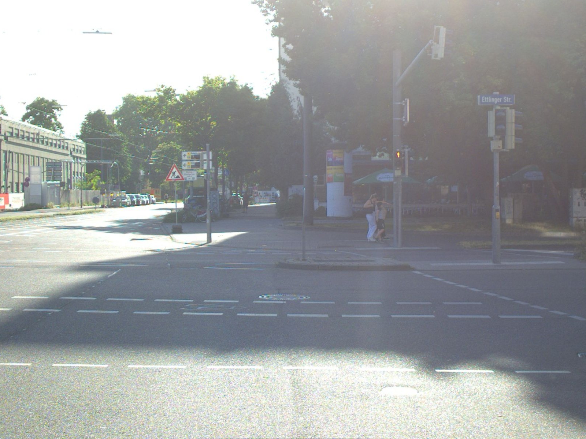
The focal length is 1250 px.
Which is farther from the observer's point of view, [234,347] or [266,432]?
[234,347]

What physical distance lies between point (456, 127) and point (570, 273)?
22089 mm

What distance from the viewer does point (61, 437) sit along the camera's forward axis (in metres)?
8.09

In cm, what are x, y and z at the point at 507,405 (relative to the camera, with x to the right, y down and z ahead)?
(167, 144, 976)

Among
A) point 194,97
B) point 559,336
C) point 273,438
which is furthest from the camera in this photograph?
point 194,97

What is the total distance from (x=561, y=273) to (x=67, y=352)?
43.3 ft

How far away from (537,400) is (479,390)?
25.5 inches

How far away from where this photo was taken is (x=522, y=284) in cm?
2129

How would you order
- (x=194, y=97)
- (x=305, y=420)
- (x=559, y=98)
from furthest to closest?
1. (x=194, y=97)
2. (x=559, y=98)
3. (x=305, y=420)

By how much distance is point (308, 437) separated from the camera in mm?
8267

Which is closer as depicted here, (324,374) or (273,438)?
(273,438)

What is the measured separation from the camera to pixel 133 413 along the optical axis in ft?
29.7

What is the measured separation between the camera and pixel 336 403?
31.6ft

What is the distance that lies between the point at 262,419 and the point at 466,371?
3.19 m

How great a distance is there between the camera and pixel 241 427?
28.3ft

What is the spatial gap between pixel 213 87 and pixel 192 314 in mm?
63775

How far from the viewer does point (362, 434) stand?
27.8ft

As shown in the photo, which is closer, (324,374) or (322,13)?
(324,374)

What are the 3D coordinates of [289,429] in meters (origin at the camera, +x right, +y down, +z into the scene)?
(-0.02, 1.43, 8.58)

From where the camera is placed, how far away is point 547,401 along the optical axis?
10.0 metres

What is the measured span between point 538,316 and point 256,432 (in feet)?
29.4

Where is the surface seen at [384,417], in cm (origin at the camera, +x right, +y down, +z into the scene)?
(66, 143, 915)

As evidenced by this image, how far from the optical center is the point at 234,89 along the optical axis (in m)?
76.2
